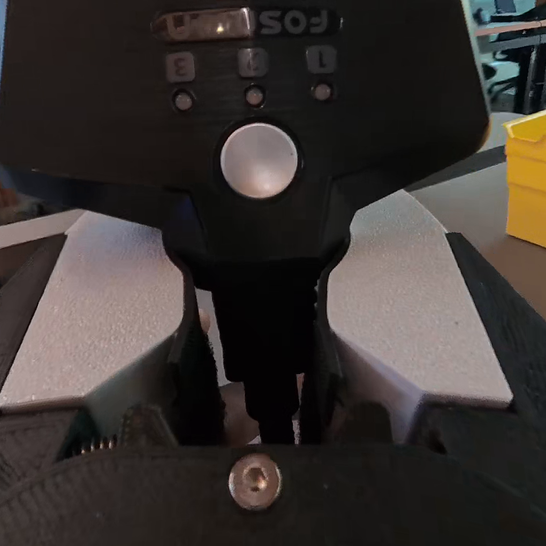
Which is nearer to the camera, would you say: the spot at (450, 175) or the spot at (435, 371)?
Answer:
the spot at (435, 371)
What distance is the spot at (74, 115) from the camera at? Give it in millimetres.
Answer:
72 millimeters
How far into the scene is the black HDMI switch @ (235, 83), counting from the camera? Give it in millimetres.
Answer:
73 millimeters
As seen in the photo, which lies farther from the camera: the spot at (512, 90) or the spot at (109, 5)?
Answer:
the spot at (512, 90)
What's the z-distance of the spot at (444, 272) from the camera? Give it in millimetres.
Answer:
85 millimeters
